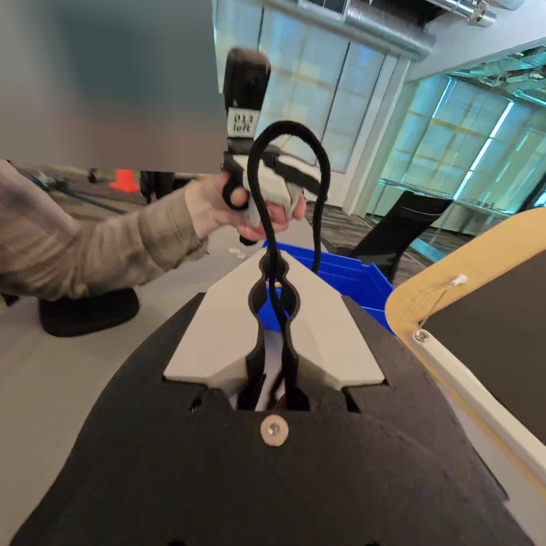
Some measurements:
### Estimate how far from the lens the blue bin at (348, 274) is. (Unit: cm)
Close to 59 cm.

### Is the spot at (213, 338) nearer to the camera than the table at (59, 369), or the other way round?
The spot at (213, 338) is nearer the lens.

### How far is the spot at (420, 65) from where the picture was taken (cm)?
Roughly 370 cm from the viewpoint.

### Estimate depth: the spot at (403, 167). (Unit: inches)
It's roughly 188 in from the lens.

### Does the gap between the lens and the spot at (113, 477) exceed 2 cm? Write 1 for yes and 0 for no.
1

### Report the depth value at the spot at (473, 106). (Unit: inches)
That's 170 in.

